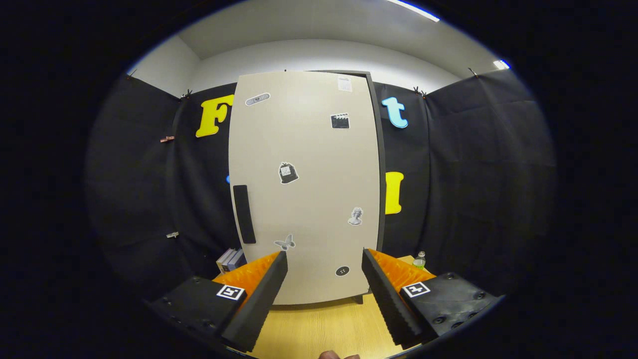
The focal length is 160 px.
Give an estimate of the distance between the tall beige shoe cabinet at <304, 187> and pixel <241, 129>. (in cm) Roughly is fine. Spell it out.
Twenty centimetres
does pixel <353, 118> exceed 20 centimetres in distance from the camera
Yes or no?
Yes
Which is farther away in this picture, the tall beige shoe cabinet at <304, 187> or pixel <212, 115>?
Pixel <212, 115>
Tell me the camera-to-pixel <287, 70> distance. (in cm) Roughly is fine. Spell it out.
Eighty-two centimetres
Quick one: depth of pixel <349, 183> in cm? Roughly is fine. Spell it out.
Thirty-six centimetres
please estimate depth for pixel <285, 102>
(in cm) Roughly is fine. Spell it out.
Thirty-one centimetres
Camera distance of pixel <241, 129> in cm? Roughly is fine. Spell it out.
Twenty-nine centimetres
